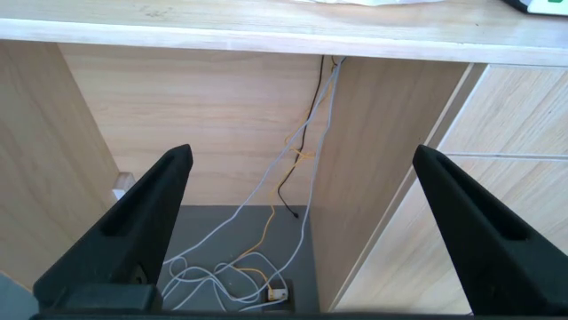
(1) camera to point (185, 234) distance pls
Round it.
Solution: 116 cm
(2) Identify whichever of point (349, 69) and point (282, 241) lies farther from the camera.
Solution: Point (282, 241)
(3) Give the depth of point (177, 60) relative to the camera. Round it.
Solution: 81 cm
(4) the depth at point (540, 114)? Round it.
Solution: 34 cm
